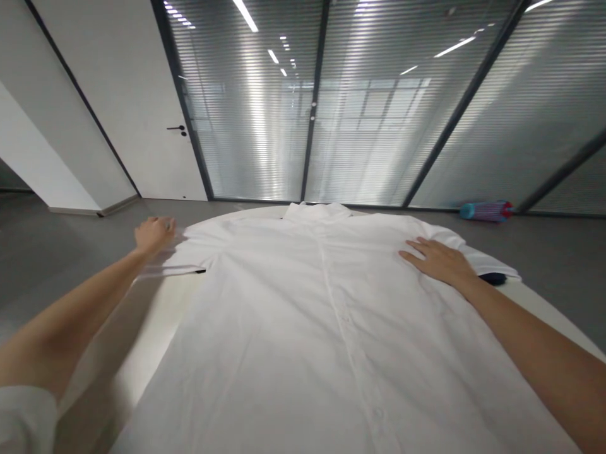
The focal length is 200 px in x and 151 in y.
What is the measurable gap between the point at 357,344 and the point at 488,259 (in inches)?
15.72

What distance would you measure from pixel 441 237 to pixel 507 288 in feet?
0.540

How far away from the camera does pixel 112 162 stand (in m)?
1.858

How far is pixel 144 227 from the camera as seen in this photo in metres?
0.417

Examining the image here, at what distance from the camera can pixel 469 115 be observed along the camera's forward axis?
222.6 centimetres

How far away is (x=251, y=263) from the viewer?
0.400 m

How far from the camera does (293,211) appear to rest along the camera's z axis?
59.1 cm

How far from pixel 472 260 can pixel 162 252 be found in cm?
67.9

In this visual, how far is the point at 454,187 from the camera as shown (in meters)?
2.292

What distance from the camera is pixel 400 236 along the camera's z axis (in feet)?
1.798

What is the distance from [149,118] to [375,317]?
8.103 feet

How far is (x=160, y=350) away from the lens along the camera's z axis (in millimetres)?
242

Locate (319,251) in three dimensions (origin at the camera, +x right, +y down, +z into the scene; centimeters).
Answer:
(3.3, 7.4, 46.0)

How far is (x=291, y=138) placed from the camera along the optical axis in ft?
15.881

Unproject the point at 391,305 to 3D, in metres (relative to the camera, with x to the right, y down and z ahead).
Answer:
(0.141, 0.171, 0.358)

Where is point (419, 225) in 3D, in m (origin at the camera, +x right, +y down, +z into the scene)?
(0.288, -0.005, 0.562)
